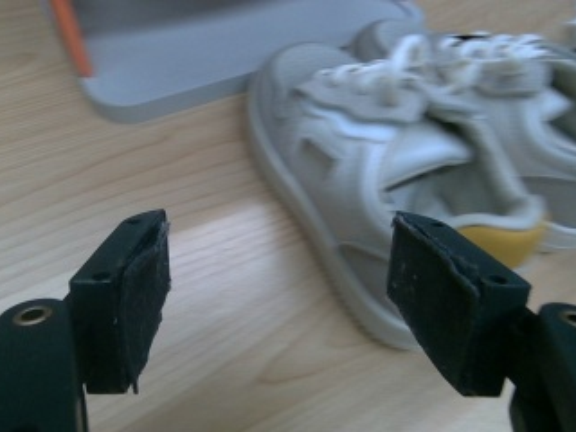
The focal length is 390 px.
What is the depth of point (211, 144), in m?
0.21
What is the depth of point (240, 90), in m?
0.23
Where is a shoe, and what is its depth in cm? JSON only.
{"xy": [371, 148], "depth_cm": 13.6}
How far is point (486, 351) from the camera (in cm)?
7.0
